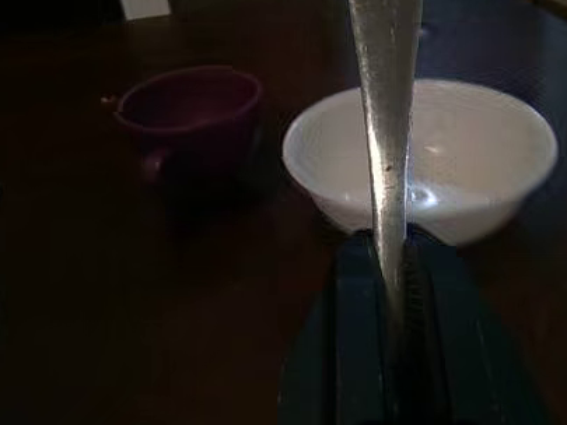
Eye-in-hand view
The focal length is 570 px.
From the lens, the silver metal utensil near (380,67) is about 11.0 centimeters away.
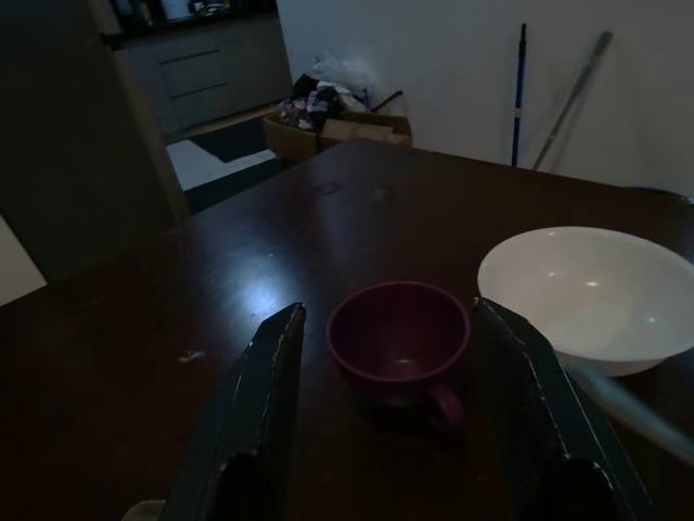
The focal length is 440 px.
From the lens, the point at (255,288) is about 46.9 centimeters away.
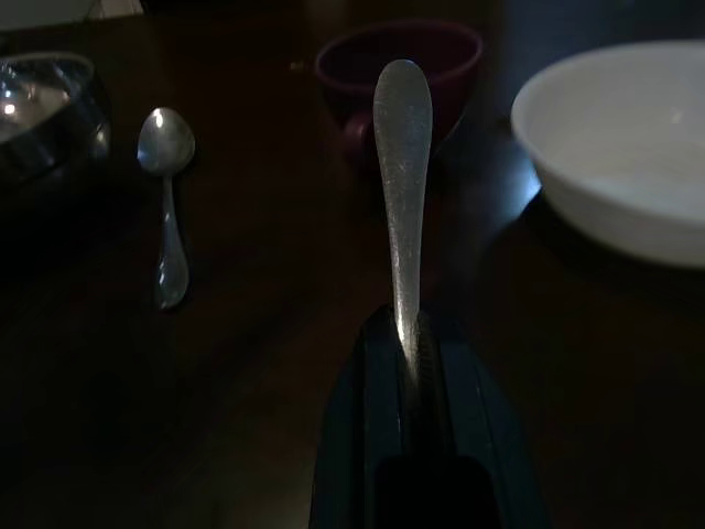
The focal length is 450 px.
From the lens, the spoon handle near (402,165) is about 11.5 centimeters away.
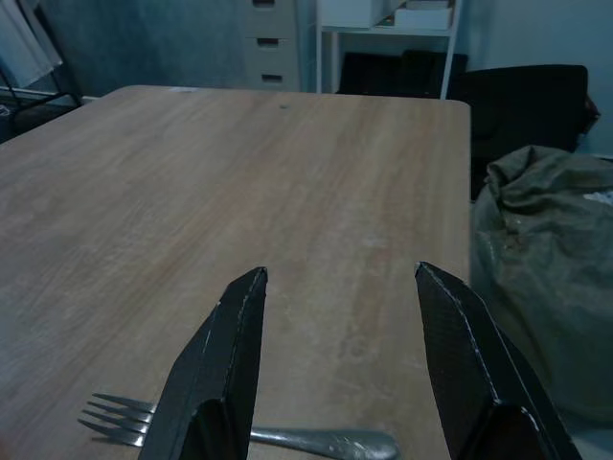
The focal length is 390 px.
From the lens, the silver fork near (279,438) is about 22.7 centimeters away.
